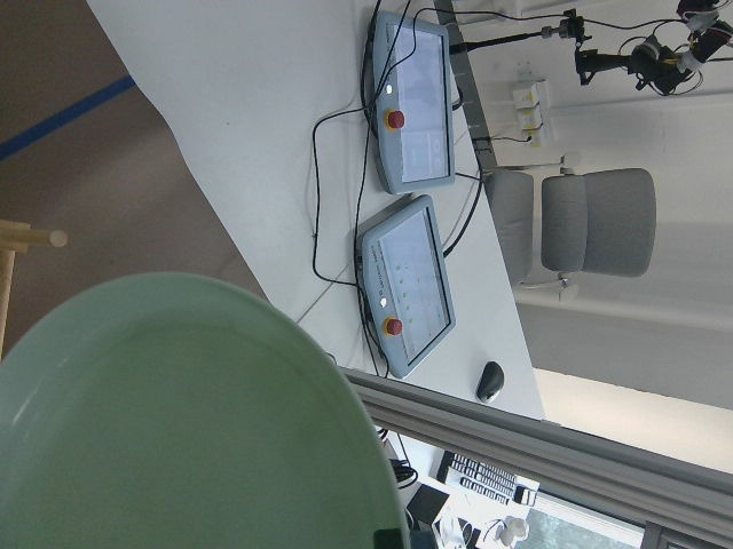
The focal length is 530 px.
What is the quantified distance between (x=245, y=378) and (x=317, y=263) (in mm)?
633

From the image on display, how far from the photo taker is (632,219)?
2148 mm

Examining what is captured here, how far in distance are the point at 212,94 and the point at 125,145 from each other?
21.7 cm

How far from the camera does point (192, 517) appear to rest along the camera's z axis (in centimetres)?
20.2

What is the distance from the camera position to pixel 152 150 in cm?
49.6

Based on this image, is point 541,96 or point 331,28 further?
point 541,96

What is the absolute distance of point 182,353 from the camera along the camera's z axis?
214mm

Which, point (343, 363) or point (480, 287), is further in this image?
point (480, 287)

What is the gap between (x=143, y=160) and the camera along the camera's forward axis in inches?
19.32

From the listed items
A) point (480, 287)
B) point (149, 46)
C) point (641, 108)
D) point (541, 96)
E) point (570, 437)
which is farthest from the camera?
point (541, 96)

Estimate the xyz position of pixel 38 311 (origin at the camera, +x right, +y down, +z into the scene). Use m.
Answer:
(-0.269, 0.028, 0.434)

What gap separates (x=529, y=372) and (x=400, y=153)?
0.928m

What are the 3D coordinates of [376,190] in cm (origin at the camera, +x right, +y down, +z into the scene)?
(1.6, -15.4, 93.7)

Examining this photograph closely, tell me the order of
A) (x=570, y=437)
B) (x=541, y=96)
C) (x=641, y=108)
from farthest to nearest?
1. (x=541, y=96)
2. (x=641, y=108)
3. (x=570, y=437)

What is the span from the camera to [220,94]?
0.670 metres

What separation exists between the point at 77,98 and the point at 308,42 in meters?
0.420

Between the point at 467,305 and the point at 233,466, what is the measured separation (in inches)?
42.12

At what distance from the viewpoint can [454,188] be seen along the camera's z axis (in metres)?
1.140

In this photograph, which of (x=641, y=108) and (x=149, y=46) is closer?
(x=149, y=46)

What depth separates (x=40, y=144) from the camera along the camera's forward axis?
424 millimetres

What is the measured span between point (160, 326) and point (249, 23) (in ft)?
1.968

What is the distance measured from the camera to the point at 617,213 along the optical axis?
7.153 feet

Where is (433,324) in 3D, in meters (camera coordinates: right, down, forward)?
(0.133, 0.093, 1.068)
